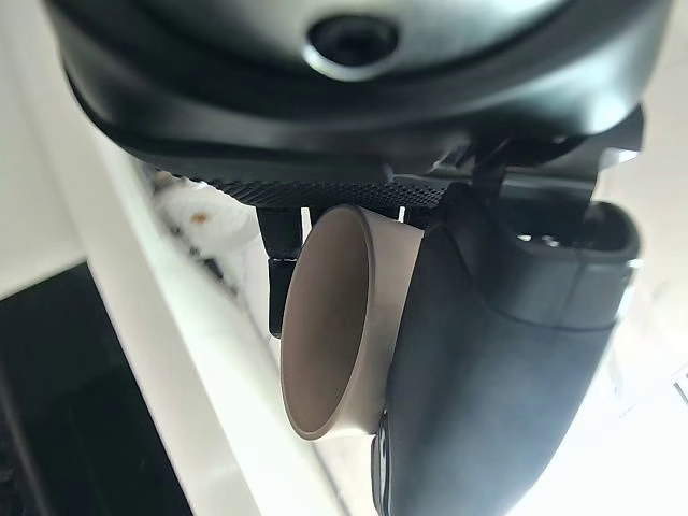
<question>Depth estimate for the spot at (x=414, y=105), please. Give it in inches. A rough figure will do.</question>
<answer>~2 in</answer>
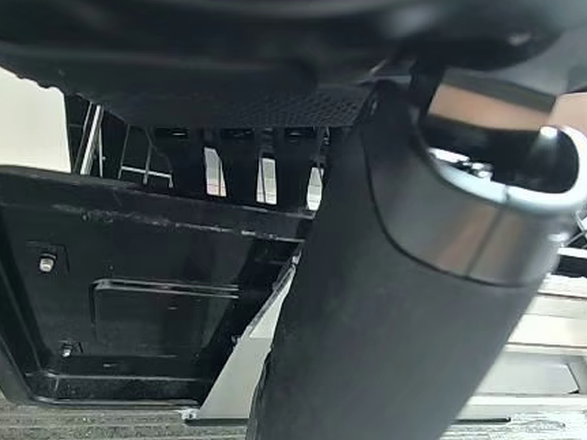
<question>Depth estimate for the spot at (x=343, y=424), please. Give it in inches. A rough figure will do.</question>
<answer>~3 in</answer>
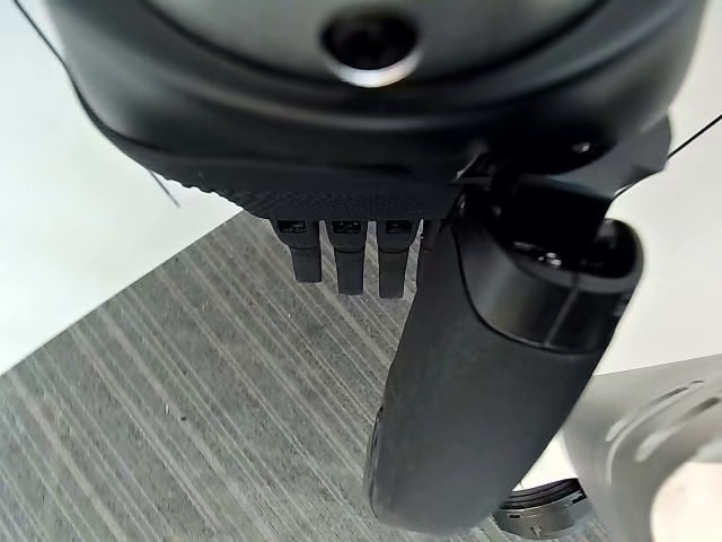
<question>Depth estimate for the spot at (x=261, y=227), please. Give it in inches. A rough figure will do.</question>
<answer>~26 in</answer>
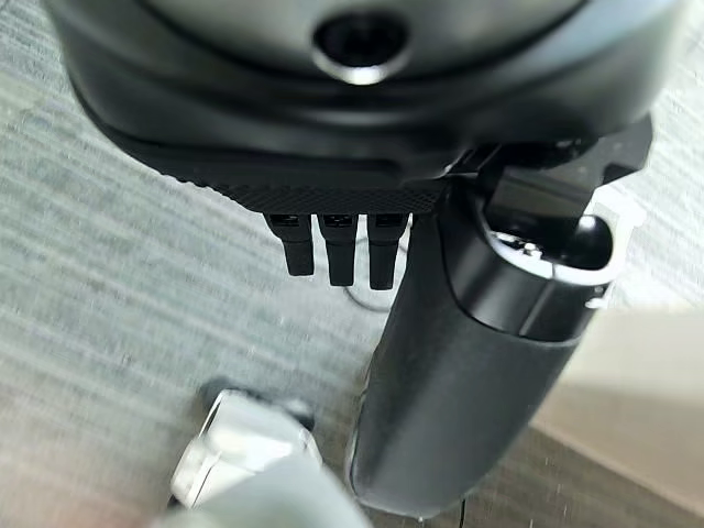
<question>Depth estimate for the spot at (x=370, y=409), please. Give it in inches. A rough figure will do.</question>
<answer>~4 in</answer>
